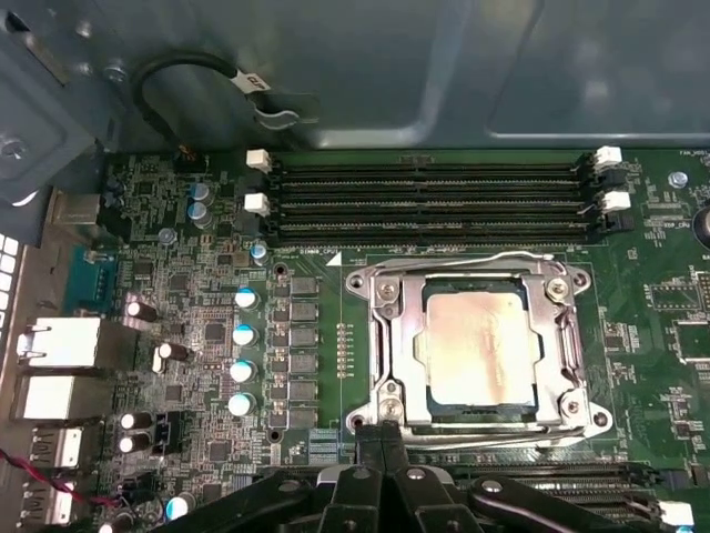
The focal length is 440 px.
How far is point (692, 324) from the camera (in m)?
0.18
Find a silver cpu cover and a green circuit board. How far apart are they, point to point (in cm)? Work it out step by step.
Silver cpu cover: pixel (484, 352), depth ≈ 16.9 cm
Green circuit board: pixel (645, 310), depth ≈ 18.2 cm
Gap in the image plane ≈ 7.3 cm
Depth gap = 18.2 - 16.9 = 1.3 cm
Total distance = sqrt(gap in the image plane^2 + depth gap^2) = sqrt(7.3^2 + 1.3^2) = 7.4 cm
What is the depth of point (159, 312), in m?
0.18
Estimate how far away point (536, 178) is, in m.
0.20
